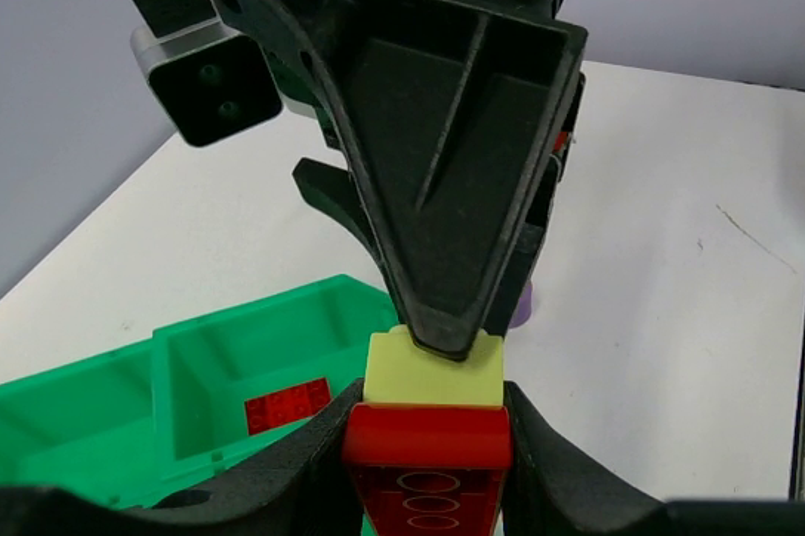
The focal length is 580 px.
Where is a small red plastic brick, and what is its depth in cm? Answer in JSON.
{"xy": [428, 465], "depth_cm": 11.3}
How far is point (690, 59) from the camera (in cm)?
70.5
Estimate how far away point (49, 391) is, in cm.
40.5
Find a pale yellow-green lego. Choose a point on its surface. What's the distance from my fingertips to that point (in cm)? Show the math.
Where the fingertips would meet: pixel (435, 394), depth: about 14.9 cm
Pale yellow-green lego: pixel (406, 373), depth: about 13.2 cm
Forward = object depth - fingertip depth = 13.2 - 14.9 = -1.7 cm
Right of the fingertips: about -0.6 cm
Down from the fingertips: about -0.7 cm
Total distance = sqrt(forward^2 + right^2 + down^2) = sqrt((-1.7)^2 + (-0.6)^2 + (-0.7)^2) = 1.9 cm
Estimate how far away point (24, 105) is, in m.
0.52
